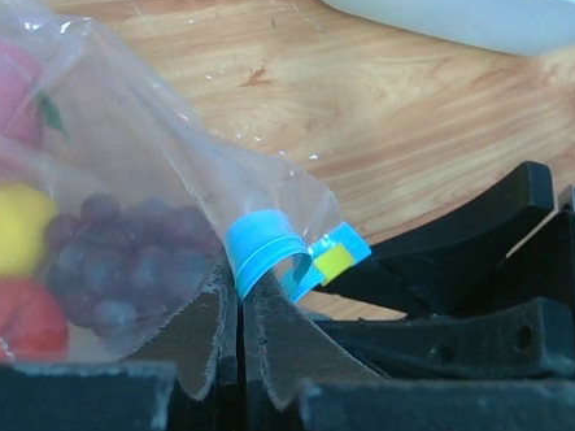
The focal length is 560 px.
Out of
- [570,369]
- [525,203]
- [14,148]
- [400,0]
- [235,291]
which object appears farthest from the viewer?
[400,0]

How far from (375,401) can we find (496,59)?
536mm

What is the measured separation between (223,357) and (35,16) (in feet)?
0.972

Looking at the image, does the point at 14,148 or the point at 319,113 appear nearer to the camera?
the point at 14,148

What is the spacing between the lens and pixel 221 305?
0.342 feet

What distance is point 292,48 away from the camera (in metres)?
0.413

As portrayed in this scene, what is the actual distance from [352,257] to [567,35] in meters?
0.325

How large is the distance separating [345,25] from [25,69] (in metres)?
0.248

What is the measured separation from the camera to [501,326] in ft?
0.616

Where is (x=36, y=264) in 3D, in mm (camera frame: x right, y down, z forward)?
(-116, 23, 252)

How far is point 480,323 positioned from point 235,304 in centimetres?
11.6

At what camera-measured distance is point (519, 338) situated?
0.591 feet

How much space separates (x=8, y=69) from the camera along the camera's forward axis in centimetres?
28.7

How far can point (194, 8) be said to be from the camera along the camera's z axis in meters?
0.379

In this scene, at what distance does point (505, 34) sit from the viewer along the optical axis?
0.447 meters

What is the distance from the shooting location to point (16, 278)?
0.811 ft

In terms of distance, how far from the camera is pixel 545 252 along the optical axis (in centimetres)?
20.5

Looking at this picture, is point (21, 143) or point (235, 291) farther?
point (21, 143)

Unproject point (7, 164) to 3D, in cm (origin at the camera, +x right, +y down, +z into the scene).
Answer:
(-14.3, -2.6, 27.4)

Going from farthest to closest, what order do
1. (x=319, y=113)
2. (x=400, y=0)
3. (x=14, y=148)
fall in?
(x=319, y=113), (x=400, y=0), (x=14, y=148)

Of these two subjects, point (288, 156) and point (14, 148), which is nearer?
point (14, 148)

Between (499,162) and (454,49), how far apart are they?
0.106 meters

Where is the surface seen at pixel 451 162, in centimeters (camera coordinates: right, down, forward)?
(13.5, -4.4, 47.8)
